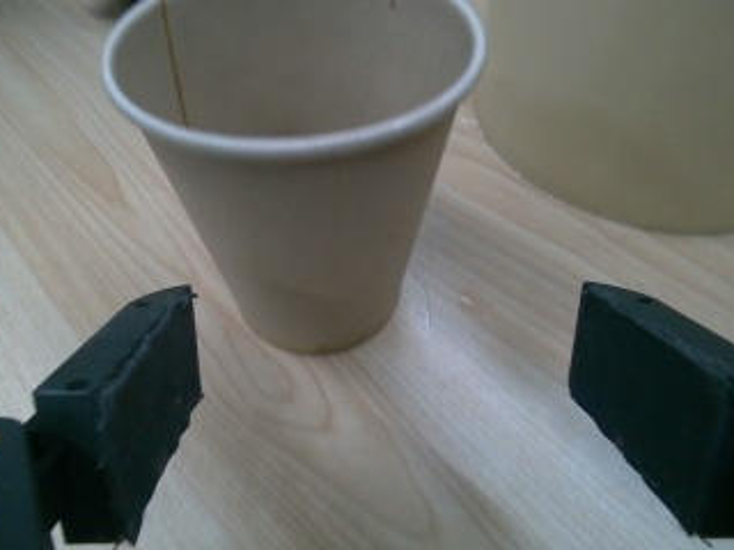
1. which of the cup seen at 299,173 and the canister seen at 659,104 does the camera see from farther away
It's the canister.
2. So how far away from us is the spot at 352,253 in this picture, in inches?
Roughly 4.3 in.
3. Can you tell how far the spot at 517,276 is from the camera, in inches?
The depth is 6.5 in.
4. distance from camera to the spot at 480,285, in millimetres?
The spot at 480,285 sits about 163 mm away.
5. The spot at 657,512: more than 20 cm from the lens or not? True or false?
False
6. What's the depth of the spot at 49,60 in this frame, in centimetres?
Its depth is about 24.4 cm.
